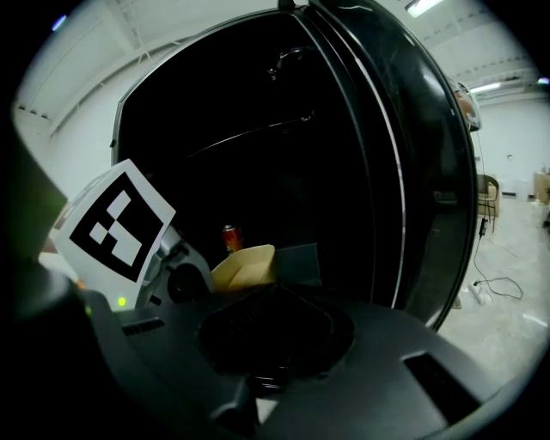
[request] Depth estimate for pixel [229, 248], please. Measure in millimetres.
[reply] About 331 mm from the camera.
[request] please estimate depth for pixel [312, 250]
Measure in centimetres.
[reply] The camera is 42.0 cm from pixel [312, 250].
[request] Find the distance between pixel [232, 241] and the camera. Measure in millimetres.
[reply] About 331 mm.
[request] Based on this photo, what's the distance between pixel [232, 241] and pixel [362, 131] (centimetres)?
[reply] Just about 33.8 cm.
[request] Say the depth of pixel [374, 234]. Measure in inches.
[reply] Approximately 3.6 in.
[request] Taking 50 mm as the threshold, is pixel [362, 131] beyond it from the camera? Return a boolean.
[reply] true
